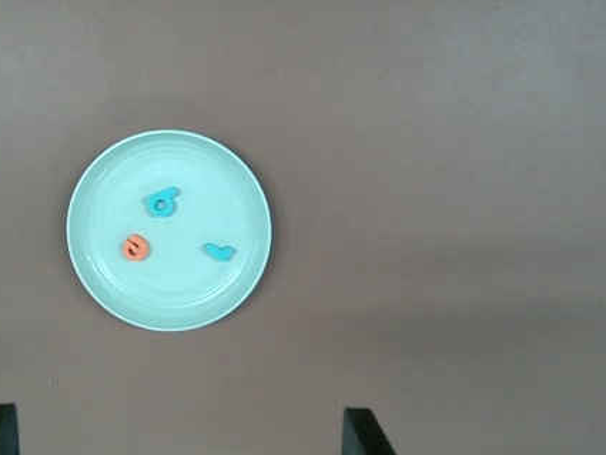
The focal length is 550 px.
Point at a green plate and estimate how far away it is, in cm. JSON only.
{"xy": [187, 284], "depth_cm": 56.4}
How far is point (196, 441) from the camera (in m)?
0.596
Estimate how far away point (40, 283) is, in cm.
57.2
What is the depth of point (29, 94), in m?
0.541
